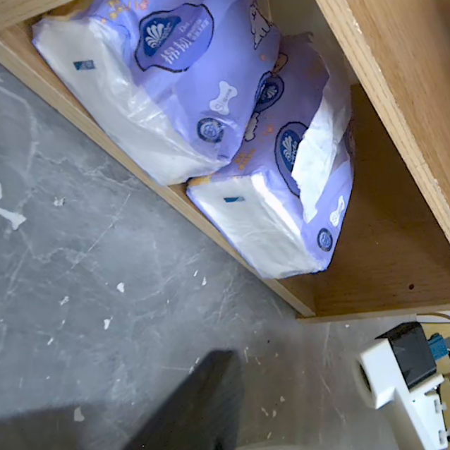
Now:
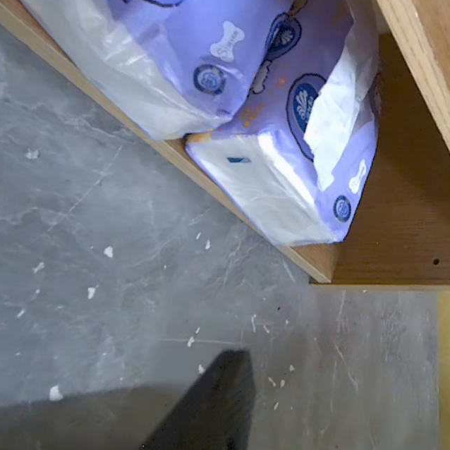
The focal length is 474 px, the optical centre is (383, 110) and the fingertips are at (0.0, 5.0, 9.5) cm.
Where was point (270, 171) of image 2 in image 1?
[261, 207]
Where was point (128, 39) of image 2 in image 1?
[147, 100]
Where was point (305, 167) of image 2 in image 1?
[292, 202]
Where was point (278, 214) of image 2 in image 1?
[268, 247]
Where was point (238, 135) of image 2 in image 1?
[234, 177]
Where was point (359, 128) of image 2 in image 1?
[337, 166]
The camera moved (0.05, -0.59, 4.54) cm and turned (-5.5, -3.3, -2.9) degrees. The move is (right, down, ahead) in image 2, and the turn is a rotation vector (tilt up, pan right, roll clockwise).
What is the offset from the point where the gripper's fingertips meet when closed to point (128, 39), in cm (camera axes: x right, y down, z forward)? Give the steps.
Same point in image 1: (147, 100)
Lens distortion: small
With the camera's turn undone = (147, 100) rotated by (5.5, 3.3, 2.9) degrees = (180, 44)
Disparity in x = 180 − 128 = 52 px
Pixels from centre = 180 − 383 = -203 px
Depth = (focal length × move right − pixels from centre × move ahead) ÷ disparity = (474 × 0.05 − (-203) × 4.54) ÷ 52 = (23.7 − (-921.62)) ÷ 52 = 945.32 ÷ 52 = 18.2 cm
Right of the camera ≈ -9.9 cm
Down from the camera ≈ -2.6 cm
Offset = (right, down, depth) − fingertips = (-9.9, -2.6, 18.2) − (0.0, 5.0, 9.5) = (-9.9, -7.6, 8.7) cm
Between the fingers? no
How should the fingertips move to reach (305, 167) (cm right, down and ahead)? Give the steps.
Same point in image 1: (292, 202)
Lens distortion: small, but non-square pixels can throw off triangulation
Depth ≈ 24.6 cm
Right of the camera ≈ -4.1 cm
Down from the camera ≈ 2.8 cm
Offset = (right, down, depth) − fingertips = (-4.1, 2.8, 24.6) − (0.0, 5.0, 9.5) = (-4.1, -2.2, 15.1) cm
Between the fingers? no
